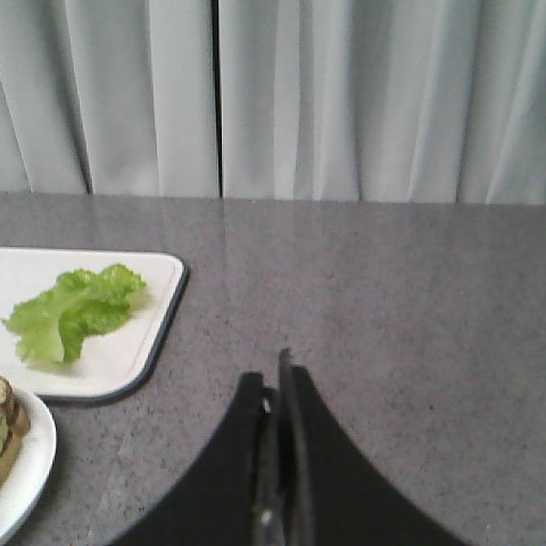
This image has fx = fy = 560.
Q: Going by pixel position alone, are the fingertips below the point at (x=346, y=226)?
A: Yes.
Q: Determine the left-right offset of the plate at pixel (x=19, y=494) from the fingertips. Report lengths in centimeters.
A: Left 16.7 centimeters.
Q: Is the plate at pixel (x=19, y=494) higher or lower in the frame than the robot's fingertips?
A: Lower.
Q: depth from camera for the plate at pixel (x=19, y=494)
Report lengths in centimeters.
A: 37.5 centimeters.
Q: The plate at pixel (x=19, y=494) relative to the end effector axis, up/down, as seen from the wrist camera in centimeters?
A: Down 20.6 centimeters.
